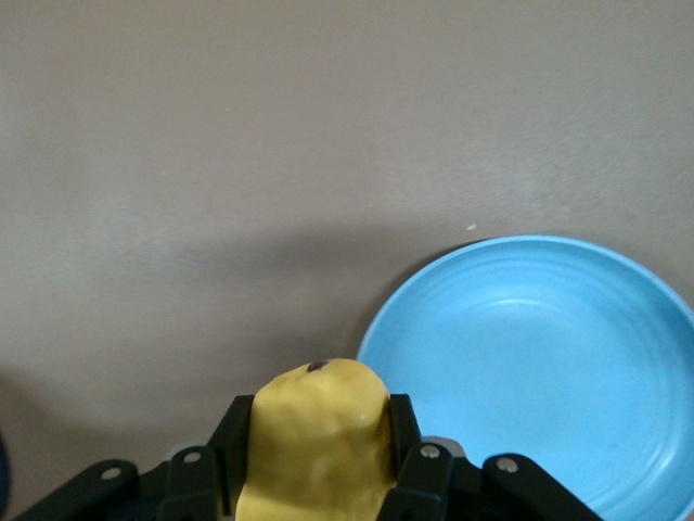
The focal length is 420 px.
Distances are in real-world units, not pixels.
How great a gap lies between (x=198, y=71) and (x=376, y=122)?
0.123 metres

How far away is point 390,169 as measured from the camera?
0.258 m

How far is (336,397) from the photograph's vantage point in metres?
0.143

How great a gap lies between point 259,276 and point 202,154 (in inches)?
3.53

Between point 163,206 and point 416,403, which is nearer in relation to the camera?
point 416,403

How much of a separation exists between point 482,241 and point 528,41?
0.384 feet

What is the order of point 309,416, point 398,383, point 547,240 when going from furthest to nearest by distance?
1. point 398,383
2. point 547,240
3. point 309,416

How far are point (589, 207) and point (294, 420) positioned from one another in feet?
0.667

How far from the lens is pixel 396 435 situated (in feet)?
0.417

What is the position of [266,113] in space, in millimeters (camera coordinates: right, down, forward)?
(-54, -95, 268)

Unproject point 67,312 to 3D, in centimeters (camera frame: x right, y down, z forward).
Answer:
(-21.1, 3.7, 31.1)

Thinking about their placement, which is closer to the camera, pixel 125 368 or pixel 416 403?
pixel 416 403

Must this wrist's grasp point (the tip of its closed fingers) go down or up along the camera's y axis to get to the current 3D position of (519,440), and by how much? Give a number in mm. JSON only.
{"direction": "down", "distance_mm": 48}

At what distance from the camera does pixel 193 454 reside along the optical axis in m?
0.114

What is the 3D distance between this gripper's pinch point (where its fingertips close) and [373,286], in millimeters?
115

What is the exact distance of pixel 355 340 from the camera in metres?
0.273

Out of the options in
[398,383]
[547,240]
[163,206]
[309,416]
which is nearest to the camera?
[309,416]

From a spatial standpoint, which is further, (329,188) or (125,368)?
(125,368)

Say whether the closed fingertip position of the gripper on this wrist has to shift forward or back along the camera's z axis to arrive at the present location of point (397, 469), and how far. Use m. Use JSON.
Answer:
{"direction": "back", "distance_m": 0.037}

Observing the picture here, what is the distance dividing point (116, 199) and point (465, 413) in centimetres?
27.5

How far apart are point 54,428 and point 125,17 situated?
0.307 meters

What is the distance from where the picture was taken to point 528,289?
245mm

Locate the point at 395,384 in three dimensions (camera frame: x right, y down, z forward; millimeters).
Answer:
(28, 76, 260)

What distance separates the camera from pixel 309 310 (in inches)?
10.88

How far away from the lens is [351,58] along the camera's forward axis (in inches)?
10.05

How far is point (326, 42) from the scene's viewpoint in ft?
0.843

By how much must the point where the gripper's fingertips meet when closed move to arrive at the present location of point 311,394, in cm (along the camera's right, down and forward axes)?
(-0.2, -1.4, -1.9)
